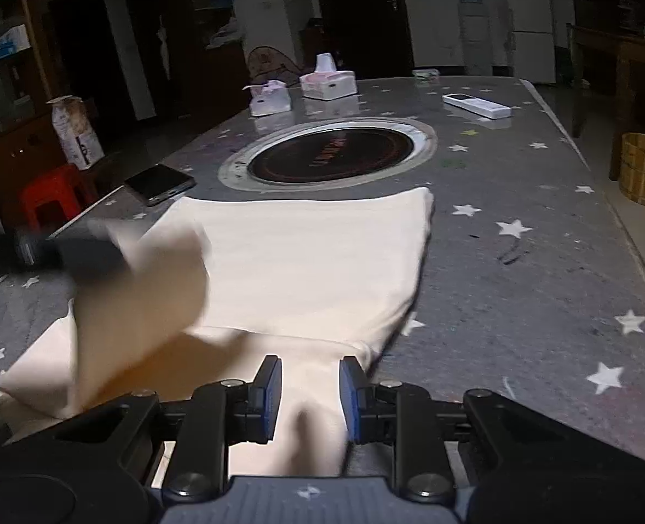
<question>The white remote near (476, 105) and the surface at (355, 240): distance?
A) 15.0 centimetres B) 30.7 centimetres C) 21.5 centimetres D) 43.9 centimetres</question>
<answer>D)</answer>
<question>From where the camera is, is the red stool near (54, 197) the more distant one compared to the round induction hob near (330, 154)?
A) Yes B) No</question>
<answer>A)</answer>
<question>dist the cream garment near (309, 266) to the round induction hob near (330, 154)?
A) 3.4 centimetres B) 28.9 centimetres C) 6.9 centimetres D) 14.1 centimetres</question>
<answer>B)</answer>
<question>For the log: distance between the red stool near (54, 197) and the grey star-patterned table cover near (528, 282)?
A) 206.5 centimetres B) 101.5 centimetres</question>
<answer>A)</answer>
<question>Could you estimate how far the phone near (159, 184) is from the camera?
A) 54.2 centimetres B) 98.7 centimetres</question>
<answer>A)</answer>
<question>So how far away from us is the surface at (209, 109) in this picture?
A) 370.5 centimetres B) 240.0 centimetres</question>
<answer>A)</answer>
<question>What is the true 3D distance from the surface at (209, 109) to the phone near (159, 184)?
A) 149.3 centimetres B) 230.6 centimetres C) 356.4 centimetres D) 96.6 centimetres</question>
<answer>C)</answer>
